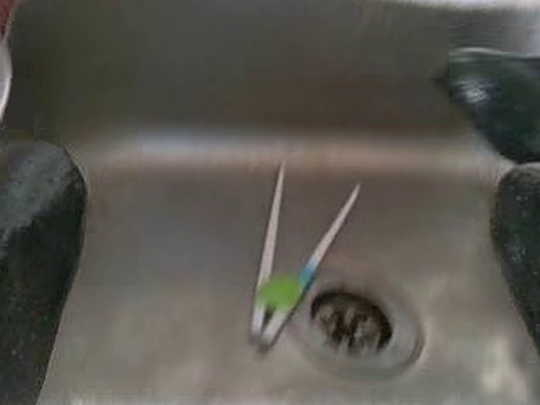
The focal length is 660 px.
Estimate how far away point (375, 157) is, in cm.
49.7
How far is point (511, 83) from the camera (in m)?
0.177
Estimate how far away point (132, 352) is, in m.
0.347
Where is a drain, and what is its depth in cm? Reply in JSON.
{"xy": [355, 326], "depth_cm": 39.5}
